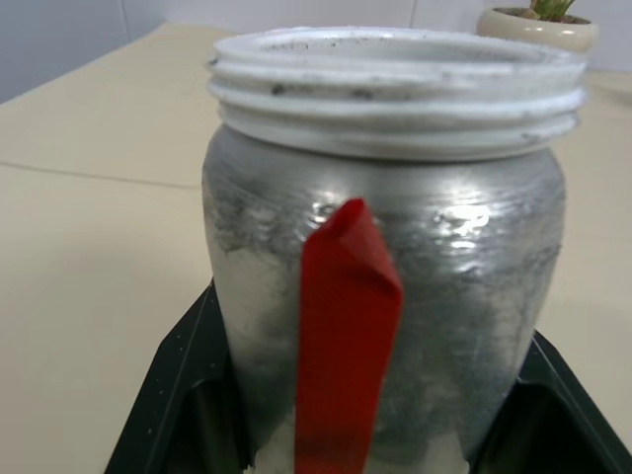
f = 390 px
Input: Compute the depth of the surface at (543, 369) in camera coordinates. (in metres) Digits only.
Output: 0.062
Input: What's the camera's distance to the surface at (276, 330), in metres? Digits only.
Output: 0.054
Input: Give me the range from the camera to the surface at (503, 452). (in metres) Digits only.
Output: 0.063
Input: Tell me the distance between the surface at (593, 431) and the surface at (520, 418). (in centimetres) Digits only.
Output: 1.0
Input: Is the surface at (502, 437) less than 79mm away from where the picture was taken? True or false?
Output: true
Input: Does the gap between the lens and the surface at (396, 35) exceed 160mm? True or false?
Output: false
